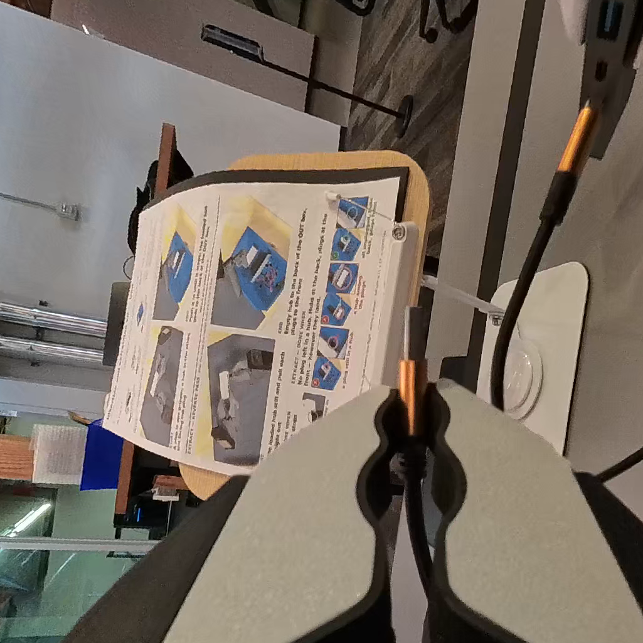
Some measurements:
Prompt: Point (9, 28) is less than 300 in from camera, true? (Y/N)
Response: Y

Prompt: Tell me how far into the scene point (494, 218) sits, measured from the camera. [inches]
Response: 25.1 in

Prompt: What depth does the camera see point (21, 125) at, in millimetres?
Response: 4681 mm

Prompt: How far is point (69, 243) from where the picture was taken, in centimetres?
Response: 464.9 cm

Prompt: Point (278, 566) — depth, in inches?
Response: 2.8 in

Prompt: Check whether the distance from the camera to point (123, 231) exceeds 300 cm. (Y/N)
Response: Y

